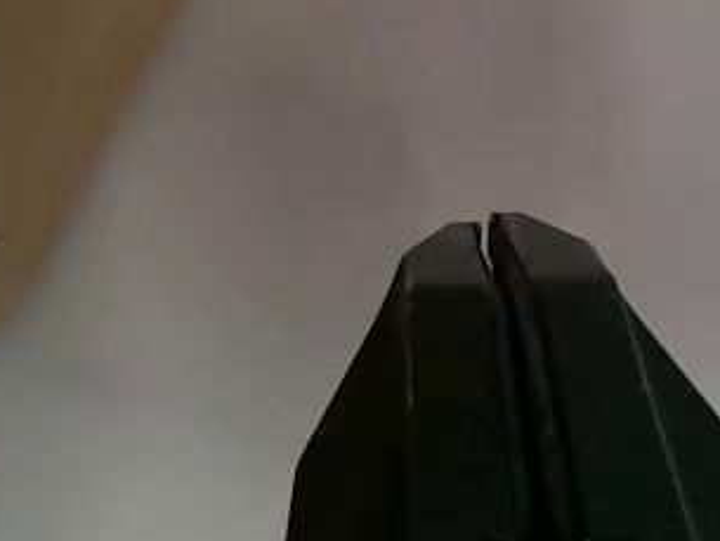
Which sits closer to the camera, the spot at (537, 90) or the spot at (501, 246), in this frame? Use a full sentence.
The spot at (537, 90) and the spot at (501, 246) differ in depth, and the closer of them is the spot at (501, 246).
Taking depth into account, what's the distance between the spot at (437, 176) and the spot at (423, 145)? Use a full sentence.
distance from the spot at (437, 176) to the spot at (423, 145) is roughly 4mm
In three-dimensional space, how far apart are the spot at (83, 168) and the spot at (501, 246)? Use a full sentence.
Measured in 3D, the distance from the spot at (83, 168) to the spot at (501, 246) is 56mm.
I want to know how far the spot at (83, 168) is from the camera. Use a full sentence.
The picture puts the spot at (83, 168) at a depth of 113mm.
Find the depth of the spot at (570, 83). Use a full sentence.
The estimated depth of the spot at (570, 83) from the camera is 115mm.
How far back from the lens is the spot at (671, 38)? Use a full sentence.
Looking through the camera, the spot at (671, 38) is about 115mm away.
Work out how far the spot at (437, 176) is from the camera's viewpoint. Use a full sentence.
The distance from the camera to the spot at (437, 176) is 114mm.
